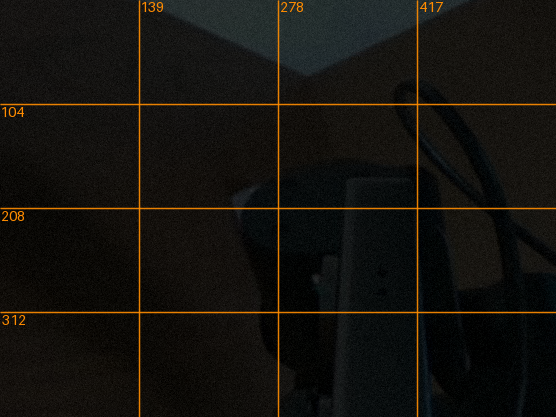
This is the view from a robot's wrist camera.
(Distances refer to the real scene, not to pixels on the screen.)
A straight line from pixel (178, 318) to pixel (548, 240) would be 64.0cm long.
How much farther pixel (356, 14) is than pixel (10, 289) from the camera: 55.4cm.
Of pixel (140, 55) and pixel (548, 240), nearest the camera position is pixel (140, 55).
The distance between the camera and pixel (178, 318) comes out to 60.8cm.
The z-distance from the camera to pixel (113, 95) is 64.5cm.
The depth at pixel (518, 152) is 105.7cm.
